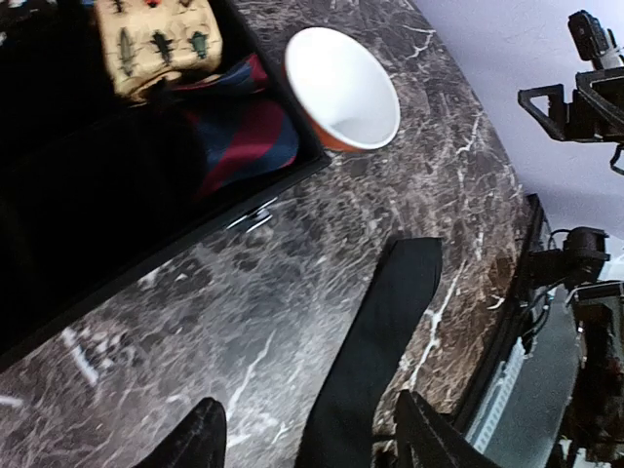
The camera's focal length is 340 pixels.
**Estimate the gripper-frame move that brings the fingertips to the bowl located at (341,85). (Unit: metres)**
0.031m to the right, then 0.097m up, then 0.258m forward

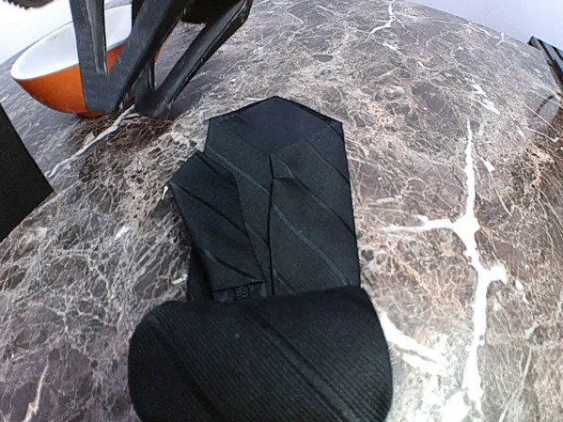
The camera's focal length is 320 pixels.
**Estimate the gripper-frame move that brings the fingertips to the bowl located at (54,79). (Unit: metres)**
0.127m to the left, then 0.100m up, then 0.101m forward

